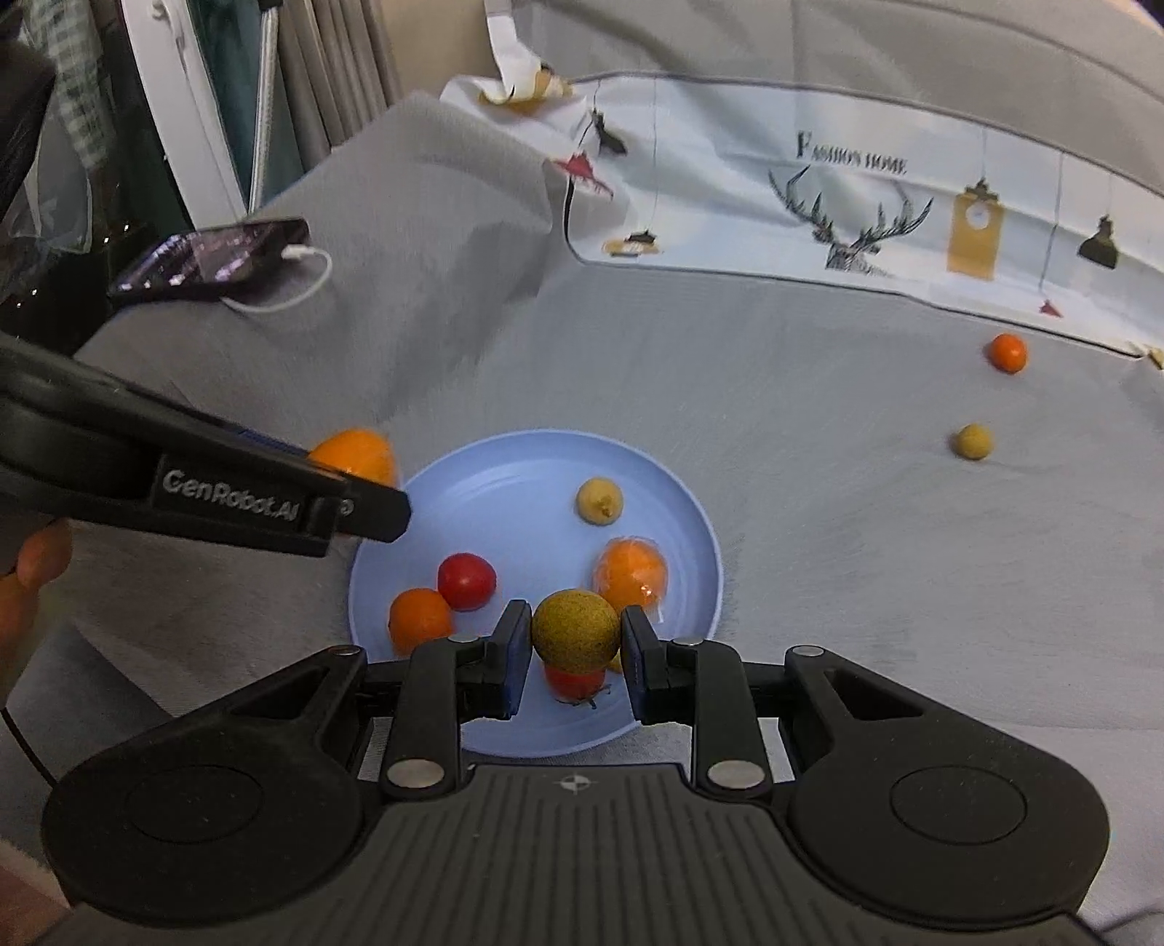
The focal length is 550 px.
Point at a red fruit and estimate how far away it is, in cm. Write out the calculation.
Position in the image: (466, 579)
Edges: (444, 560), (486, 602)
Apparent size = √((486 − 444)² + (602 − 560)²) = 59 px
True size ≈ 3.1 cm
Depth = focal length × true size / apparent size = 550 × 3.1 / 59 = 28.9 cm
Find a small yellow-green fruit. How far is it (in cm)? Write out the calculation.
Position in the image: (600, 497)
Edges: (599, 477), (599, 525)
Apparent size = 525 − 477 = 48 px
True size ≈ 2.7 cm
Depth = focal length × true size / apparent size = 550 × 2.7 / 48 = 30.9 cm
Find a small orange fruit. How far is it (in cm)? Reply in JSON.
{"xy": [418, 615], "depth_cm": 25.4}
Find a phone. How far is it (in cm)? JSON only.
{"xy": [224, 260], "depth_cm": 26.8}
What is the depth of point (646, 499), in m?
0.315
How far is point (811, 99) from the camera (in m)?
0.430
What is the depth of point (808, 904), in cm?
3.5
